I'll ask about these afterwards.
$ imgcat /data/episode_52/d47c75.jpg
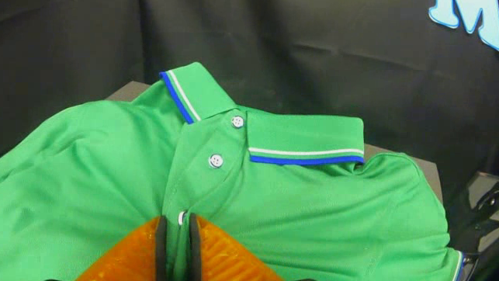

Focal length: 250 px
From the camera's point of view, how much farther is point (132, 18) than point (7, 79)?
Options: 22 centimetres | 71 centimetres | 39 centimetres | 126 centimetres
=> 22 centimetres
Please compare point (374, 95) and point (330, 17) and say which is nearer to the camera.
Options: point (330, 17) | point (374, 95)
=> point (330, 17)
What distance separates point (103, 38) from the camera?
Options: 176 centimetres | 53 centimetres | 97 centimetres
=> 53 centimetres
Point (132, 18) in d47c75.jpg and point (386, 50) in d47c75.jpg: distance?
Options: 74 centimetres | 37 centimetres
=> 74 centimetres
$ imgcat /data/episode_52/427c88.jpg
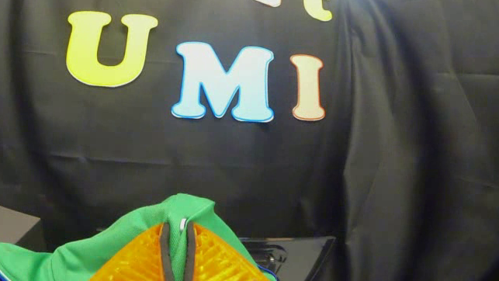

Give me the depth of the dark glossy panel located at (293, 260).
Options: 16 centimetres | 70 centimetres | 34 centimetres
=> 34 centimetres
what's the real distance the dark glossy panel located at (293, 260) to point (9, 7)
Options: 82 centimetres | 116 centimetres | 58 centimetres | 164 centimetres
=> 116 centimetres
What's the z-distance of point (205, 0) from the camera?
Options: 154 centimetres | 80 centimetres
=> 80 centimetres
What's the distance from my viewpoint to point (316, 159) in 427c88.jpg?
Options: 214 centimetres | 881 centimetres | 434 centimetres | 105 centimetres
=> 105 centimetres
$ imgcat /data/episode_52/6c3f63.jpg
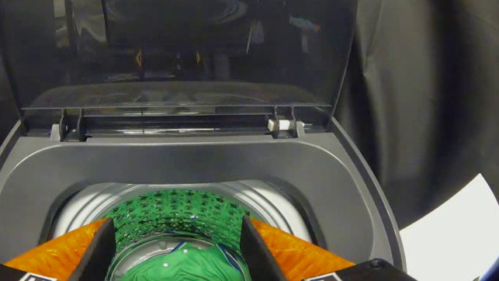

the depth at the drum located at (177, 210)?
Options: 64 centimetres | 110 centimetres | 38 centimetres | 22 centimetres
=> 22 centimetres
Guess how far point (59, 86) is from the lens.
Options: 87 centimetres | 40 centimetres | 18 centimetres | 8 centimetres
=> 18 centimetres
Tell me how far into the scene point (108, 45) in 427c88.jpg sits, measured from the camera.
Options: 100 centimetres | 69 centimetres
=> 69 centimetres
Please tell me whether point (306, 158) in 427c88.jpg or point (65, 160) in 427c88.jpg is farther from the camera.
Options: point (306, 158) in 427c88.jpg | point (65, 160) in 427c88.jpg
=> point (306, 158) in 427c88.jpg
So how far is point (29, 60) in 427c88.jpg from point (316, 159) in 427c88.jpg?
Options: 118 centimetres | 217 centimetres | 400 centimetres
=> 118 centimetres
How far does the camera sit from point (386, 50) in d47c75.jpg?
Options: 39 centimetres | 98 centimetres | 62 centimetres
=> 62 centimetres
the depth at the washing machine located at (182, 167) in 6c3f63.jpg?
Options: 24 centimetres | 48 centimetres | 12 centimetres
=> 24 centimetres
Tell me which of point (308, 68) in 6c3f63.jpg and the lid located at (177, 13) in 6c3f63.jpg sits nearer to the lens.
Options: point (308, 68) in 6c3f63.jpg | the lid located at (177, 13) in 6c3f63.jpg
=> the lid located at (177, 13) in 6c3f63.jpg
